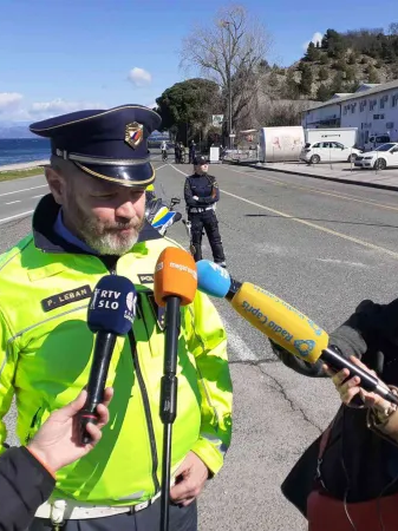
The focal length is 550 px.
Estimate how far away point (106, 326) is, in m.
0.835
